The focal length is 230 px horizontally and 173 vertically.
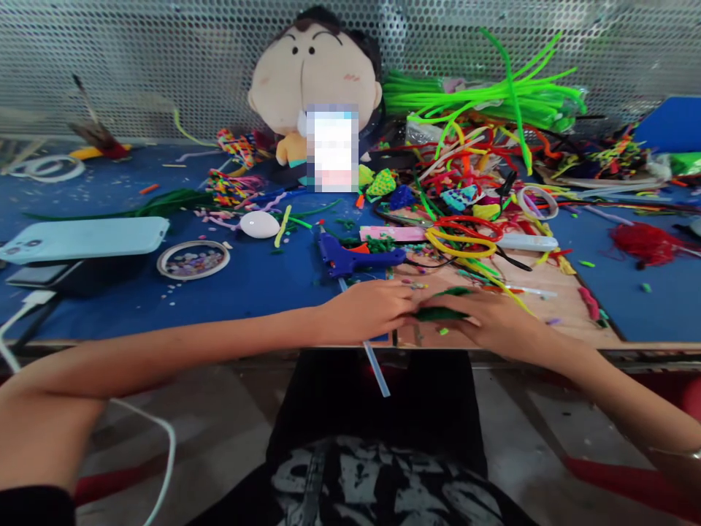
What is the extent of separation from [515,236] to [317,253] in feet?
1.004

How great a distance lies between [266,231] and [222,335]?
0.218m

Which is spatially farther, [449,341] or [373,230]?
[373,230]

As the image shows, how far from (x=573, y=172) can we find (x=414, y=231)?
42.4 cm

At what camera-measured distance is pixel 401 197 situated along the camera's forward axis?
0.407m

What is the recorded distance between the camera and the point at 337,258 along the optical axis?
0.319m

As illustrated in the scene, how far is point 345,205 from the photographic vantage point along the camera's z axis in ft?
1.410

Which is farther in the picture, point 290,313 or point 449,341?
point 449,341

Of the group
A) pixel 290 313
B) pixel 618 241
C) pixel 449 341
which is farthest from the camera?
pixel 618 241

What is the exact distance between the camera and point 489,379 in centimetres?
101.2

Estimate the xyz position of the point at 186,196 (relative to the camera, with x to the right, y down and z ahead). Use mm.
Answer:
(-296, -161, 452)

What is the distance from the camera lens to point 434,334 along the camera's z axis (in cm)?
26.2

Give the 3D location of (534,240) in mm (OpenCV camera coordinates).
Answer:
(282, -45, 338)

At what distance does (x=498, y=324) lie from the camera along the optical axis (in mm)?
192

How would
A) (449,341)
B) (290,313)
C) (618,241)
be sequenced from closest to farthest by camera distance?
(290,313), (449,341), (618,241)

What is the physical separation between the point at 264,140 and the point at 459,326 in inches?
25.86

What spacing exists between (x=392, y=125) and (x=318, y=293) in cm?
50.4

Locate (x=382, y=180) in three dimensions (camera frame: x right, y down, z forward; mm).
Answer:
(58, -195, 417)

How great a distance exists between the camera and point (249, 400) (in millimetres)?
978

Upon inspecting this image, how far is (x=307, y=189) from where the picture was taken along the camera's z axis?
462 millimetres

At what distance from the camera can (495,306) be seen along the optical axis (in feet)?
0.650

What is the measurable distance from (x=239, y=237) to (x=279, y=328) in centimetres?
23.7

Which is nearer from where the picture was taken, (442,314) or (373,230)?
(442,314)
